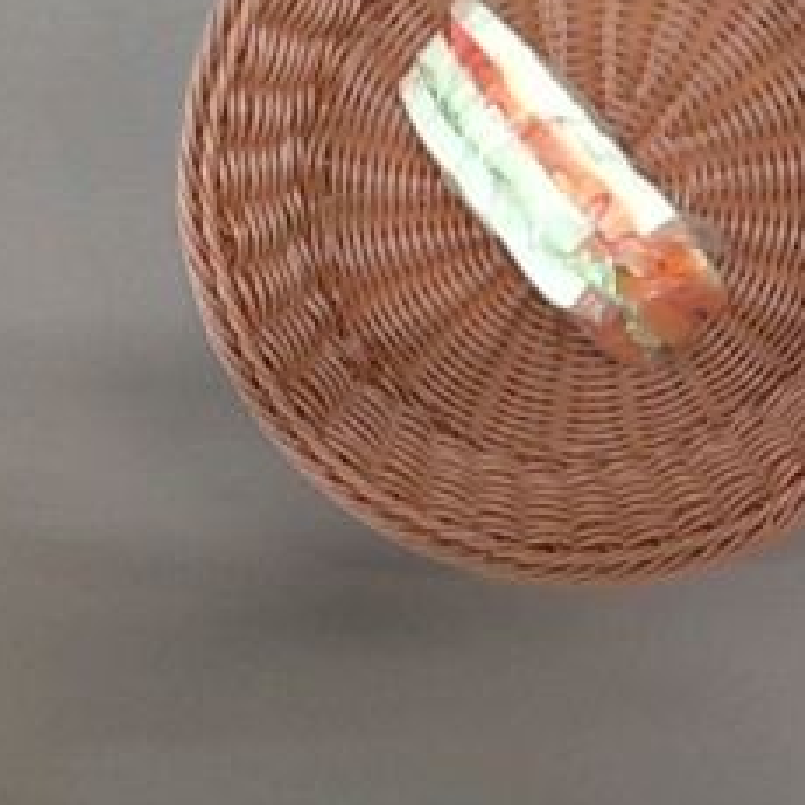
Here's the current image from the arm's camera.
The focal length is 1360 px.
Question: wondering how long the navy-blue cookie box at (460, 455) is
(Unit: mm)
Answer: navy-blue cookie box not visible

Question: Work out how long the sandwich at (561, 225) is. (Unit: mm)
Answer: 147mm

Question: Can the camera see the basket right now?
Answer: yes

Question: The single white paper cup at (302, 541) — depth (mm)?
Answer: not visible

